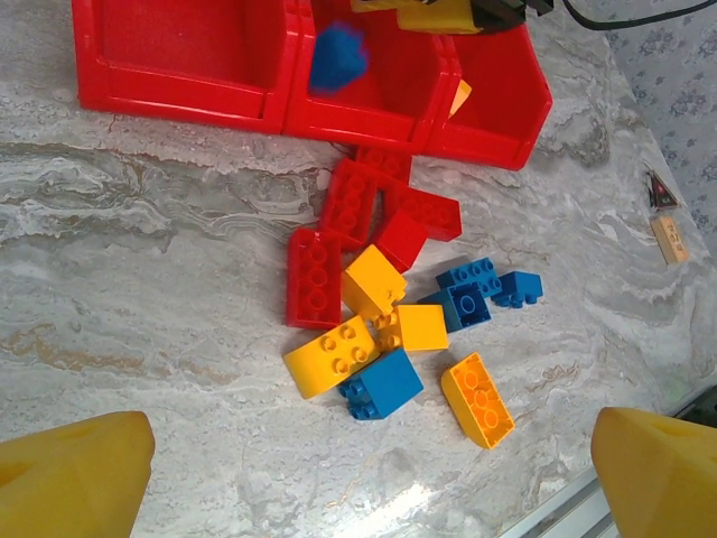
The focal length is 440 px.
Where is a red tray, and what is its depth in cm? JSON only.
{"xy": [191, 61], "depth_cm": 31.7}
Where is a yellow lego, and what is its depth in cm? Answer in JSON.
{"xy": [482, 414], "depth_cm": 32.2}
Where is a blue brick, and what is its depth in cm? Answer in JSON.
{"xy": [387, 383], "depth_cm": 28.0}
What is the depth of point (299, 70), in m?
0.284
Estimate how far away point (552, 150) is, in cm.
51.5
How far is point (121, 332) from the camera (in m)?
0.246
